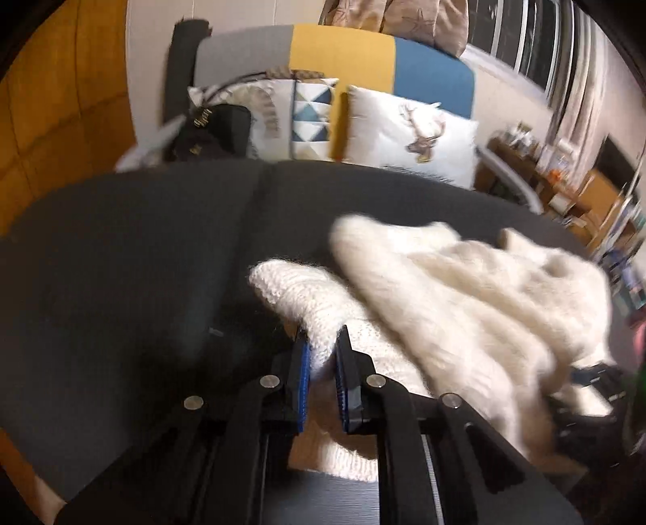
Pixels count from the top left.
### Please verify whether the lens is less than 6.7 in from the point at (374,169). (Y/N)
N

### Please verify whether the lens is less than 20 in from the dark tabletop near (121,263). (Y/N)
Y

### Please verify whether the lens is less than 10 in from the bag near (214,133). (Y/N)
N

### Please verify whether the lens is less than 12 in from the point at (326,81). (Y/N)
N

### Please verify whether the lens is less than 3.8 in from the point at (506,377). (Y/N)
N

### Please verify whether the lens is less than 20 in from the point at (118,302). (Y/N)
Y

